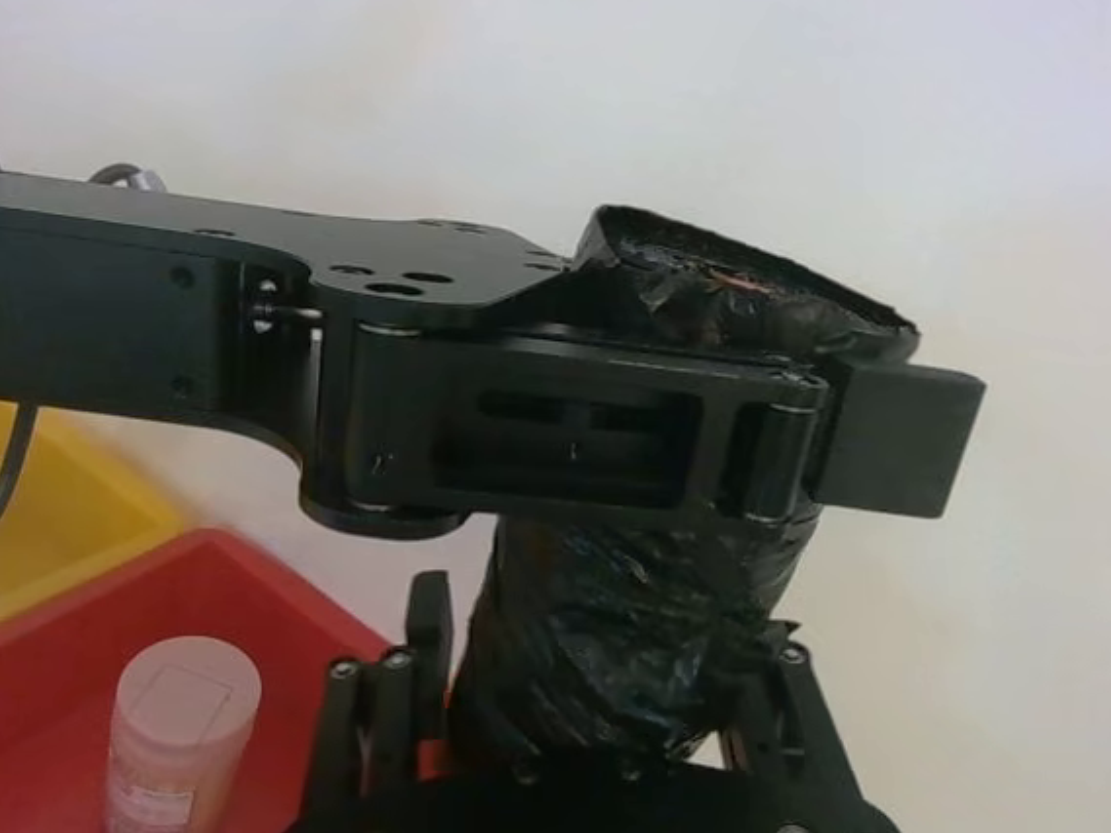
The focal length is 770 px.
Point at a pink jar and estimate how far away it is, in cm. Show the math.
Pixel: (186, 699)
Opposite edges: (112, 736), (235, 766)
Size in the image = √((235 - 112)² + (766 - 736)²) = 127 px
Physical size ≈ 4.4 cm
Distance from the camera = focal length · physical size / size in the image = 770 · 4.4 / 127 = 26.7 cm
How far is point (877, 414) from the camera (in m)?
0.097
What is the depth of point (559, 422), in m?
0.091
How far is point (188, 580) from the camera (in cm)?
35.9
